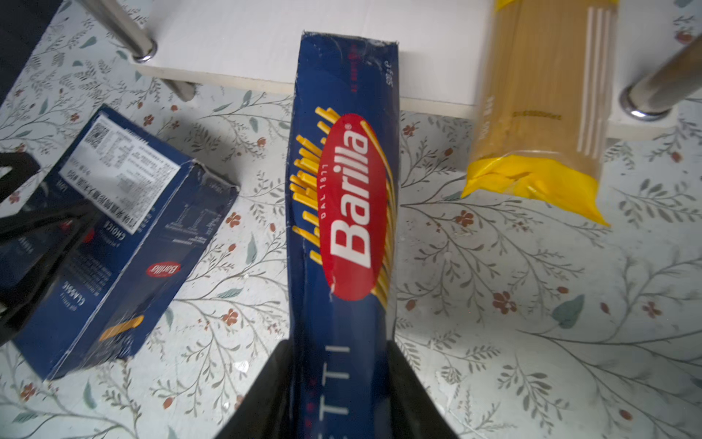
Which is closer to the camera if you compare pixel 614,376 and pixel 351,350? pixel 351,350
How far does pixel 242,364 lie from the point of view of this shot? roughly 236 mm
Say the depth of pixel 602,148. roughly 149 mm
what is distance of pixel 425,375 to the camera roughly 211 mm
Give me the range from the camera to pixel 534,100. roughly 159 mm
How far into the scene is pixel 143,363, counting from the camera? roughly 251 mm
